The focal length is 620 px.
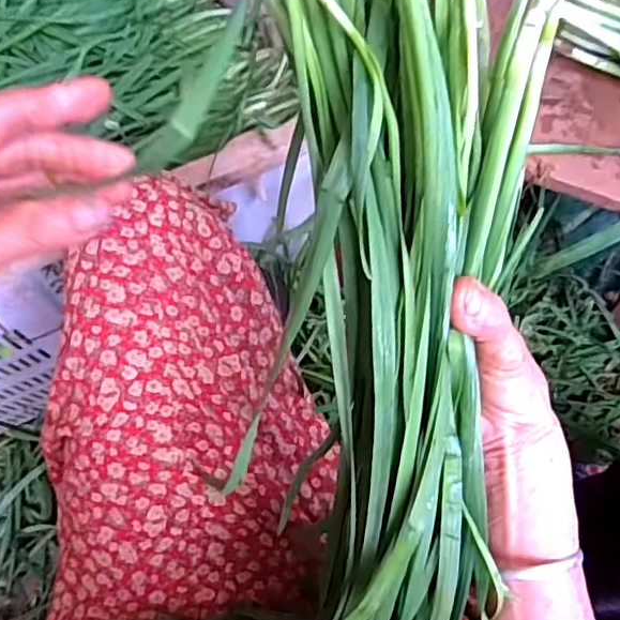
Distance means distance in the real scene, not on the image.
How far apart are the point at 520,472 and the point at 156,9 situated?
64.3cm

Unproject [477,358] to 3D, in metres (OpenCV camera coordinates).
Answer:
(0.080, 0.025, 0.293)

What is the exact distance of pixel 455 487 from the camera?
0.28m

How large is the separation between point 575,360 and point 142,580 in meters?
0.59

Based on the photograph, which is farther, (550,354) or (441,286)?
(550,354)

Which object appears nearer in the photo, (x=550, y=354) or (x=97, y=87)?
(x=97, y=87)

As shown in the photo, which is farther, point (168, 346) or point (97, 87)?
point (168, 346)

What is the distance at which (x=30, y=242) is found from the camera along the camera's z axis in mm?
234

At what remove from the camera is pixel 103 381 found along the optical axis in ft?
1.35

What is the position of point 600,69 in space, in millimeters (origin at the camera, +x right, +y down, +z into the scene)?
(240, -194, 529)

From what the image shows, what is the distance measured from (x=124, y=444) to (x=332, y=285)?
0.22 m

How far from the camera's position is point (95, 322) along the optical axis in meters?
0.41

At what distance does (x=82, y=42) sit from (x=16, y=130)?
468 millimetres

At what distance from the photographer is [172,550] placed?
0.42m

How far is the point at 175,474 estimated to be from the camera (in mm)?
415

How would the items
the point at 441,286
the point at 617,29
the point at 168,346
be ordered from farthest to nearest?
the point at 617,29 → the point at 168,346 → the point at 441,286

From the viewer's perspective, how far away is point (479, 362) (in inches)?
11.58

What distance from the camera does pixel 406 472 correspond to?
27.3 cm

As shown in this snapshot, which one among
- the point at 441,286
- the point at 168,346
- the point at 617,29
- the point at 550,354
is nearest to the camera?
the point at 441,286

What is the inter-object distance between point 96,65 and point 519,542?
0.59 metres

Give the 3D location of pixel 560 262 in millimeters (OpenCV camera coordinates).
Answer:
(202, -34, 500)

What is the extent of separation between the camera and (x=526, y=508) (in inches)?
12.44

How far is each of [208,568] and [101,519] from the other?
0.08m
